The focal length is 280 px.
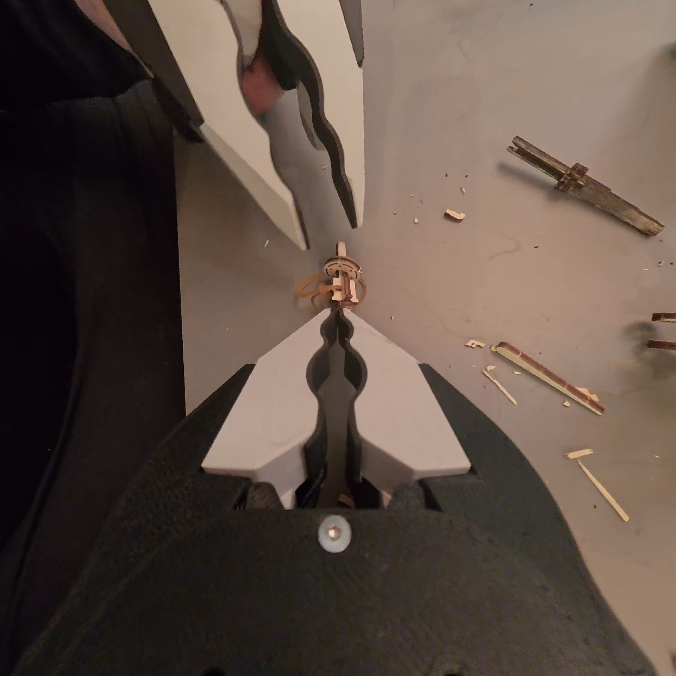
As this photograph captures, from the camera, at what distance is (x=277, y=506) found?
0.186 feet

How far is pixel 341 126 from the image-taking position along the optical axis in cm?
12.8

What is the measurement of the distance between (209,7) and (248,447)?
15.3 cm

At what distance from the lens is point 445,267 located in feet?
0.54

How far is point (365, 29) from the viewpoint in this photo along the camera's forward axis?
0.23 metres

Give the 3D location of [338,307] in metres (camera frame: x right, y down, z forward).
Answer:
(0.000, -0.017, 0.154)

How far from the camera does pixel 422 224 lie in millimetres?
174

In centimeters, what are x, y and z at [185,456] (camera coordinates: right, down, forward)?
(-3.5, 2.8, 6.6)

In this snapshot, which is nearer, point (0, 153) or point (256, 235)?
point (256, 235)

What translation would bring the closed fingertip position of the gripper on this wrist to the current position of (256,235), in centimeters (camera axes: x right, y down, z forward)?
(-5.4, -5.2, 3.4)

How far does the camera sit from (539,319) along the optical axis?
0.15m

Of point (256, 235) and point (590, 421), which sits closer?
point (590, 421)

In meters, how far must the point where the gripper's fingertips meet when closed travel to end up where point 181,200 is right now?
0.15

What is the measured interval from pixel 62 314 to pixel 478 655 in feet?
0.81

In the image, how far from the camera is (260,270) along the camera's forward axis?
0.586 ft

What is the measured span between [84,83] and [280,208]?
0.20 metres

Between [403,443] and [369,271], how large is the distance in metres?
0.12

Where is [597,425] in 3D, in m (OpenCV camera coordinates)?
(0.122, 0.041, 0.133)

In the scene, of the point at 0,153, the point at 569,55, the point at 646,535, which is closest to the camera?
the point at 646,535

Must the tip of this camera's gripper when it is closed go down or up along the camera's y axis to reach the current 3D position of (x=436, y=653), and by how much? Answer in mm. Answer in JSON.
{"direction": "down", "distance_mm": 57}

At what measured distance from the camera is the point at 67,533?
15.3 cm

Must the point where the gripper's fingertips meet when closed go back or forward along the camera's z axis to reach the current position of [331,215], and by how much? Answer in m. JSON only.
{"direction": "forward", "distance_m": 0.031}

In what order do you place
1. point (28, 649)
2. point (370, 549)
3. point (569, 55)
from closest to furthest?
1. point (370, 549)
2. point (28, 649)
3. point (569, 55)

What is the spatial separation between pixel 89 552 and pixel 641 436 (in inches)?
11.16

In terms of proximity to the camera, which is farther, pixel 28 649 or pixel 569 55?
pixel 569 55

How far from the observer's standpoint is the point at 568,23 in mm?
203

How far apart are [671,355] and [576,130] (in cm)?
14.6
